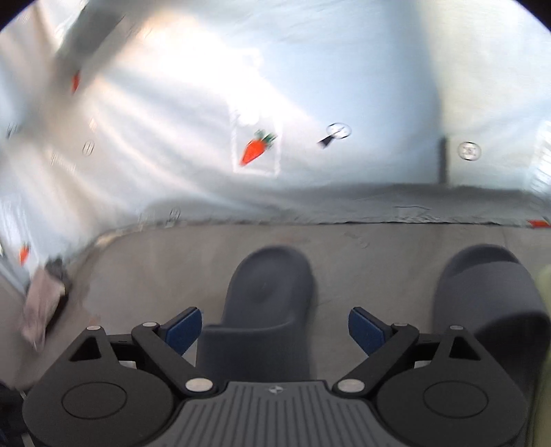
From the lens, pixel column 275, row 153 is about 38.9 centimeters away.
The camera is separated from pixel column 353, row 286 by 30.0 centimeters.
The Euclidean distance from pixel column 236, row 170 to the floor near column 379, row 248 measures 26.8 centimeters.
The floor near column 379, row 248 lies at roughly 32.8 centimeters from the camera.
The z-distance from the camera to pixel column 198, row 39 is 25.1 centimeters.
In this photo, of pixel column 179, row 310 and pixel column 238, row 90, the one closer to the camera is pixel column 238, row 90.
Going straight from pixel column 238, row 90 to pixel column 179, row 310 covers 33.8 centimeters.
